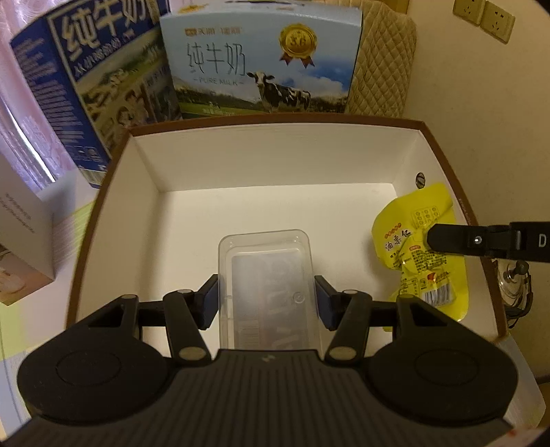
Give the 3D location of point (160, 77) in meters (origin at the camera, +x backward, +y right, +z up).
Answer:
(-0.332, -0.169, 0.220)

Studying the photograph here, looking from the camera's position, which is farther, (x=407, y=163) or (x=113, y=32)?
(x=407, y=163)

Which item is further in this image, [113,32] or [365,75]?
[365,75]

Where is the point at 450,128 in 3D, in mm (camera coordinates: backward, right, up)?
(-594, 545, 269)

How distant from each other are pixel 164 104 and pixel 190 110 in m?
0.049

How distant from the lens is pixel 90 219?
0.184 meters

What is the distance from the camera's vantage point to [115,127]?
0.274m

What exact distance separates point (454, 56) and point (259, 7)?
1.918 ft

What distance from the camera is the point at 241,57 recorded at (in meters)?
0.293

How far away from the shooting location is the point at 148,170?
0.295m

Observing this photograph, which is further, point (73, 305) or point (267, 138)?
point (267, 138)

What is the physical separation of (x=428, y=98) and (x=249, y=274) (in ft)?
2.607

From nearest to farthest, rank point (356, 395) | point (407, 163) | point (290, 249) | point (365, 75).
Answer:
point (356, 395) < point (290, 249) < point (407, 163) < point (365, 75)

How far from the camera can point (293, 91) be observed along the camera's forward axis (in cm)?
31.6

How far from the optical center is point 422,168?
261mm

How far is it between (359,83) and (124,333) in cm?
64.9

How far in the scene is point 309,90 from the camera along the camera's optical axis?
309mm

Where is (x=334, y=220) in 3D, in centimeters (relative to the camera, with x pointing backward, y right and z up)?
(-31.4, 8.2, -0.3)

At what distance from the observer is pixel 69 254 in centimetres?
28.4

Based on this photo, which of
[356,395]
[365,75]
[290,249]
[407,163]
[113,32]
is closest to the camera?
[356,395]

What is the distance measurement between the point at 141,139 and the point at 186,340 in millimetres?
255

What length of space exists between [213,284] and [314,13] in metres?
0.306

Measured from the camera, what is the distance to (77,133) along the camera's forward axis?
23.8 cm
